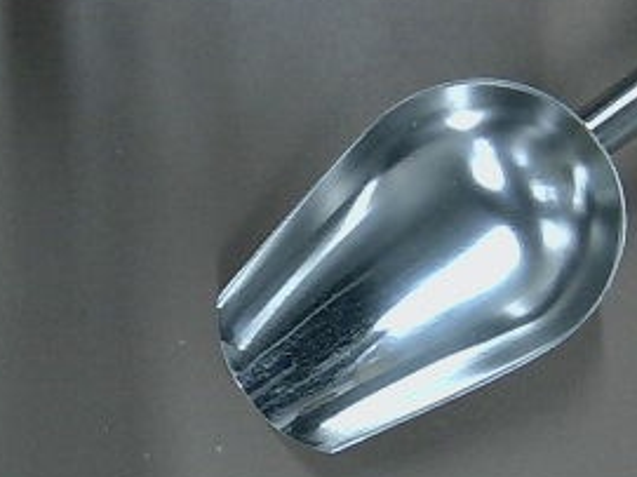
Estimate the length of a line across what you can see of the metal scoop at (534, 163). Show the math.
True span ≈ 7.9 cm
Edges: (452, 82), (622, 251)
Apparent span = √((622 − 452)² + (251 − 82)²) = 240 px
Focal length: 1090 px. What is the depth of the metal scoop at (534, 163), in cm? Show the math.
Depth = focal length × true span / apparent span = 1090 × 7.9 / 240 = 35.9 cm
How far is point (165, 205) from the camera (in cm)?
41.4
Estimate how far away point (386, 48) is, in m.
0.410
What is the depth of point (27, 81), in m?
0.422
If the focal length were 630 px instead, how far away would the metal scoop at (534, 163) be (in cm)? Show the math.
Depth = focal length × true span / apparent span = 630 × 7.9 / 240 = 20.7 cm
